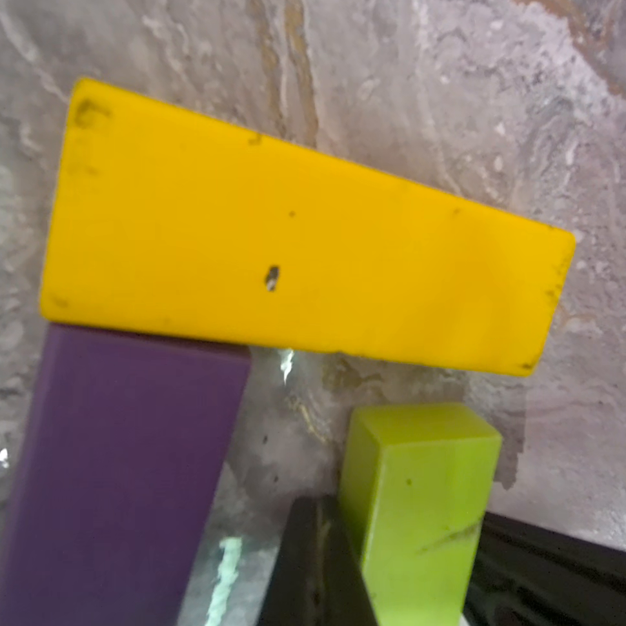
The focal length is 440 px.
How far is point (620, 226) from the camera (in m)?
0.112
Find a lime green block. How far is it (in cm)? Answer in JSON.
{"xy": [421, 452], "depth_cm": 8.5}
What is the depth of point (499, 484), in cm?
11.7
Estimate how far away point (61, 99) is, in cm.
6.5
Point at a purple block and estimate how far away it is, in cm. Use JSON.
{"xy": [137, 399], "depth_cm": 6.3}
